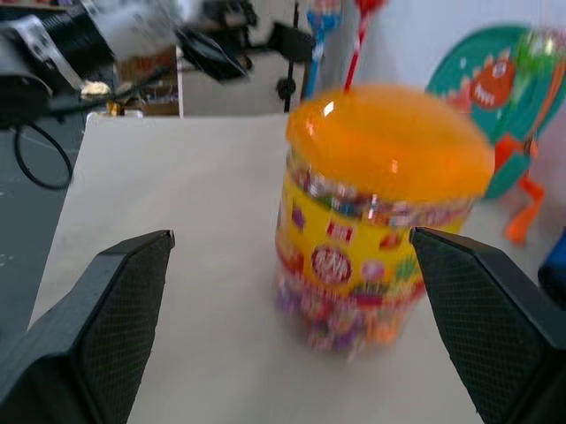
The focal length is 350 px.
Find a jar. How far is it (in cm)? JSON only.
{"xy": [384, 161], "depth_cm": 21.4}
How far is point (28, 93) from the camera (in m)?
0.304
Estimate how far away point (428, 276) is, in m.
0.095
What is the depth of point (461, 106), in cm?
59.4
